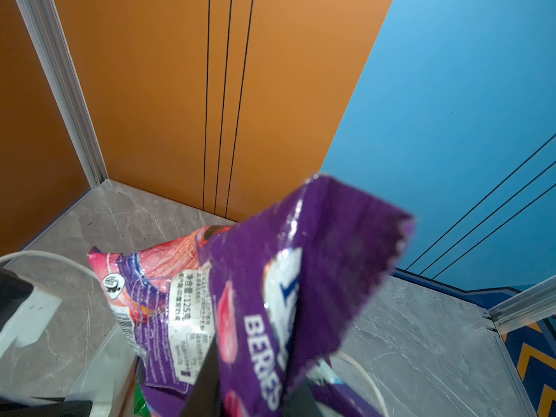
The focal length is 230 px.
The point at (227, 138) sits 20.9 inches from the camera.
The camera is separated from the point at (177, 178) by 24.9 inches.
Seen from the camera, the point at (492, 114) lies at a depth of 16.8 inches.
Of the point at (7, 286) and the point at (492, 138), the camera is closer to the point at (7, 286).
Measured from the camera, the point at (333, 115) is 18.2 inches away.
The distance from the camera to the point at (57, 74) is 18.1 inches.
